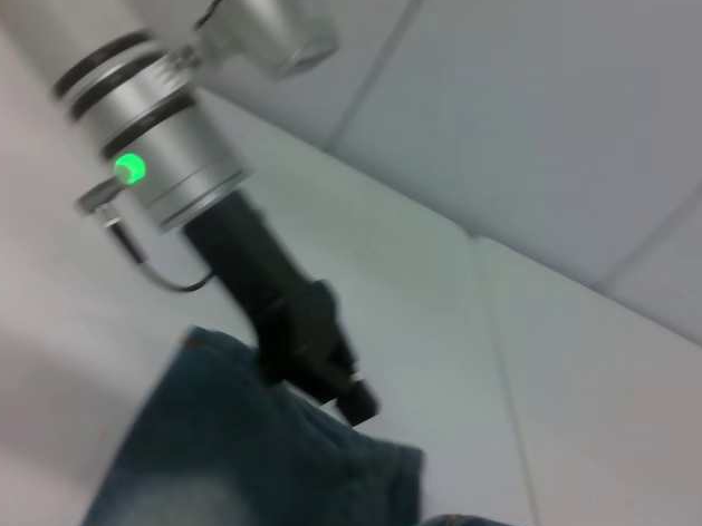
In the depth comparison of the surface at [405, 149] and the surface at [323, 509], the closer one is the surface at [323, 509].
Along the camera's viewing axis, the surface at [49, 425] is 362 mm out.
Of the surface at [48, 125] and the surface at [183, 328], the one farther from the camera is the surface at [48, 125].
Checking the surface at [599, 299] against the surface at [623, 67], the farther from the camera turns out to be the surface at [599, 299].
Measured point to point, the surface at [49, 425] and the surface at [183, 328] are 113 mm apart.
